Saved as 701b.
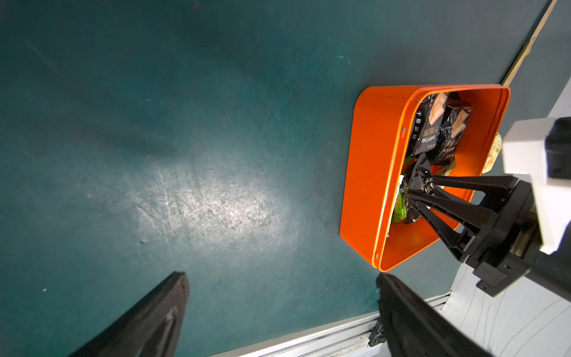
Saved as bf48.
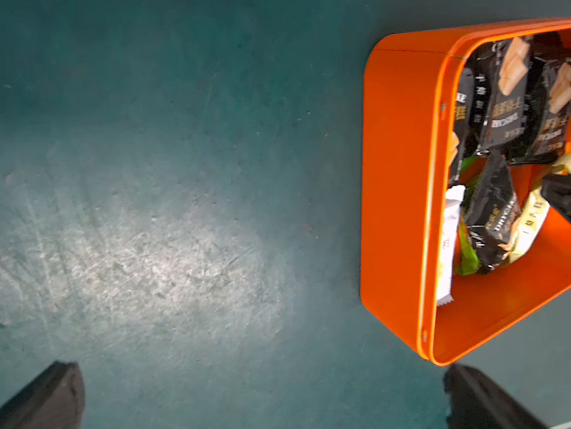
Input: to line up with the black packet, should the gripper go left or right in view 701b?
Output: right
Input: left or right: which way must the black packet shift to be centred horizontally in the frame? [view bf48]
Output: left
